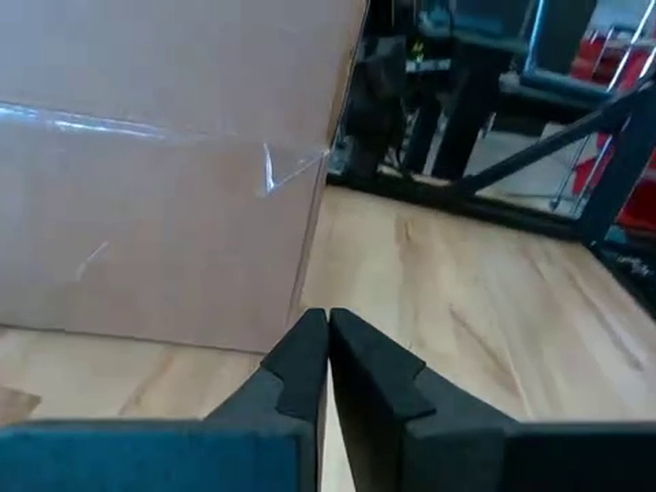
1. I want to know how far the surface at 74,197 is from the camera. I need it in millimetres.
Close to 269 mm.
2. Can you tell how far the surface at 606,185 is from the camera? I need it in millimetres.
The depth is 709 mm.
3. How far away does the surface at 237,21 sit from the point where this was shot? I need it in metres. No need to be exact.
0.24 m from the camera.
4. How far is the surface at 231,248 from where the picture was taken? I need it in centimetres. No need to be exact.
Looks like 30 cm.
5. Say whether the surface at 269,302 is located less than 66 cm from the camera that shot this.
Yes.
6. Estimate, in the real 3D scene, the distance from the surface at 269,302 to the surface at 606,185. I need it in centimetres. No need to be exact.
That's roughly 62 cm.
